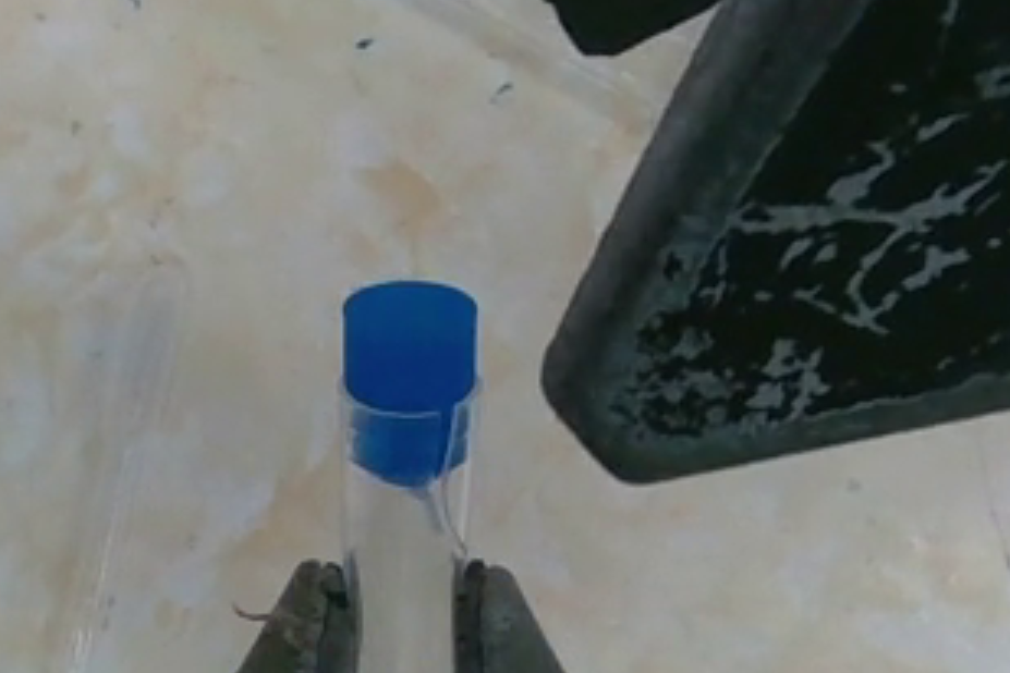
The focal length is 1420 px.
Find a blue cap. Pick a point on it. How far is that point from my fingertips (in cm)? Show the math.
Where the fingertips would meet: pixel (408, 609), depth ≈ 14.9 cm
Blue cap: pixel (410, 374), depth ≈ 12.9 cm
Forward = object depth − fingertip depth = 12.9 − 14.9 = -2.0 cm
Right of the fingertips ≈ 0.0 cm
Down from the fingertips ≈ -2.4 cm
Distance = √(forward² + right² + down²) = √((-2.0)² + 0.0² + (-2.4)²) = 3.1 cm
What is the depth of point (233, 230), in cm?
32.1
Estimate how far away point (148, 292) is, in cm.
31.9
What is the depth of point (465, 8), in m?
0.331
